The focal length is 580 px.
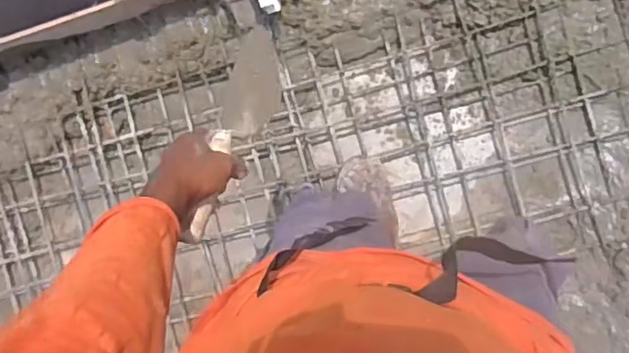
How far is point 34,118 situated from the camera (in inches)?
52.48

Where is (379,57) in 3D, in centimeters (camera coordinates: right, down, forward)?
(14.1, -25.8, 126.0)

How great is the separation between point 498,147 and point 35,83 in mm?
1036

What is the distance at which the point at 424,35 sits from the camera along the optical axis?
4.081ft

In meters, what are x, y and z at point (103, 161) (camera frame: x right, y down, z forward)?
(-0.482, -0.035, 1.348)

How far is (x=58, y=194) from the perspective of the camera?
4.483 feet

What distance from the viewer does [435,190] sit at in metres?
1.269

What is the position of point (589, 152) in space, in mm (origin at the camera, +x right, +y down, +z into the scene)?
(583, -52, 1222)

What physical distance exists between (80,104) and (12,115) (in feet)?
0.508

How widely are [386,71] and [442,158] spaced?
225 mm

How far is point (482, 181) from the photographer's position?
1.266 m

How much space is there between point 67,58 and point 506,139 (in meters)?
0.991

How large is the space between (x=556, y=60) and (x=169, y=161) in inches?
37.12

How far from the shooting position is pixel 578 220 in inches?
48.38

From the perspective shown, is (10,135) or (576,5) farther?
(10,135)

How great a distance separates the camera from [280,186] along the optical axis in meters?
1.291

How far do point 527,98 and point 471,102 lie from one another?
116mm

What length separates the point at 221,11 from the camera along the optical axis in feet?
4.155

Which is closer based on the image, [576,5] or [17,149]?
[576,5]

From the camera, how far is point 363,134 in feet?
4.212

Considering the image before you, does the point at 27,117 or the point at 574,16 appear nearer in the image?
the point at 574,16
